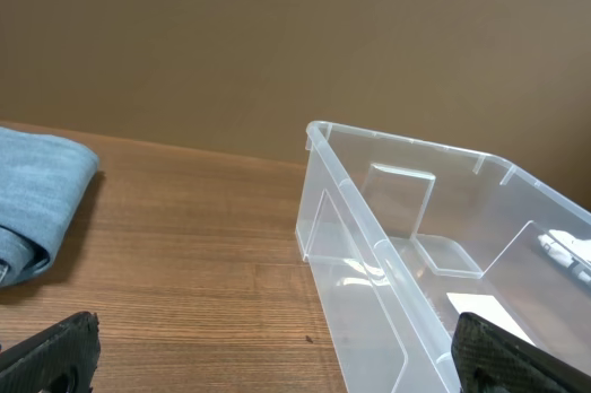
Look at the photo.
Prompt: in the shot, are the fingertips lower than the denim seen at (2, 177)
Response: Yes.

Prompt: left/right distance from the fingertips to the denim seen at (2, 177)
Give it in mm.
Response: Best guess: 258 mm left.

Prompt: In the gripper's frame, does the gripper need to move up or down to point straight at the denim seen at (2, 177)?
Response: Shift down.

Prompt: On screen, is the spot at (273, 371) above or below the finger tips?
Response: In the picture, the spot at (273, 371) is below the finger tips.

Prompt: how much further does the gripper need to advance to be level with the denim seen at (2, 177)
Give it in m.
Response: Approx. 0.243 m.

